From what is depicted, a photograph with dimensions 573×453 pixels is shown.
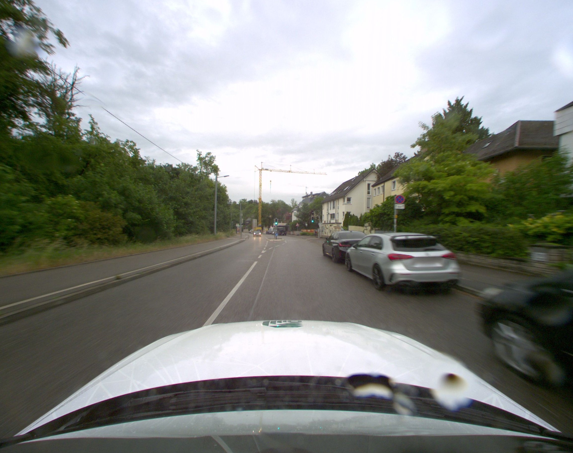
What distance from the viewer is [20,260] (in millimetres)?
7494

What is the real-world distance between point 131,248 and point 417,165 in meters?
16.5

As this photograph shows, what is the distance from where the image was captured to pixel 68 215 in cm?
1206

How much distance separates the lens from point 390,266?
224 inches

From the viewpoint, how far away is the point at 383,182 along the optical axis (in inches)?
1345

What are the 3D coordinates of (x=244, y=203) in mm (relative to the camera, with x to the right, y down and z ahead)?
(-12135, -6458, 69259)

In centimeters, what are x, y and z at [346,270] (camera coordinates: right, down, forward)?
(220, 160, 892)

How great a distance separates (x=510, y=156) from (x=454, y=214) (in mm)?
12179

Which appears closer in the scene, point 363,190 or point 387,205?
point 387,205

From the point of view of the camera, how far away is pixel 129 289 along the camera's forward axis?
6.14 m

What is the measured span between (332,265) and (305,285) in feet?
13.4

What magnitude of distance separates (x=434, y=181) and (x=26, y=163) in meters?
22.3

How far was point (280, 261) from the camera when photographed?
1175 centimetres

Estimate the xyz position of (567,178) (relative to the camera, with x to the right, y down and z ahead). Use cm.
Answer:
(1034, -172, 926)

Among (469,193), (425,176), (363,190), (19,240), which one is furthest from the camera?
(363,190)

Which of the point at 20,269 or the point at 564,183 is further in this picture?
the point at 564,183

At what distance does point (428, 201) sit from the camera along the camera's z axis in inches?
579

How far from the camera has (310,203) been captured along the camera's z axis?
2892 inches

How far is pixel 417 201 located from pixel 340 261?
804 centimetres

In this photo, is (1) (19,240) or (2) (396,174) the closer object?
(1) (19,240)

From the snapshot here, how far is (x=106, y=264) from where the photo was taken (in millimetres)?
9258

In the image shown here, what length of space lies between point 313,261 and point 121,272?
7.78 m

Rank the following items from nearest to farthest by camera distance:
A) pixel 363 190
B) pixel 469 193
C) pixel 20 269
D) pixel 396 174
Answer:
pixel 20 269, pixel 469 193, pixel 396 174, pixel 363 190
